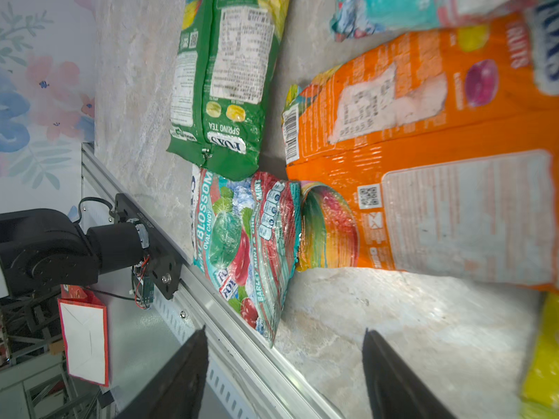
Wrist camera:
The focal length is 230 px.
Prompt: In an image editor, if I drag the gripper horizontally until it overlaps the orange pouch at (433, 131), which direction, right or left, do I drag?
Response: right

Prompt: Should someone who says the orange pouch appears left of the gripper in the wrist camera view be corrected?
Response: yes

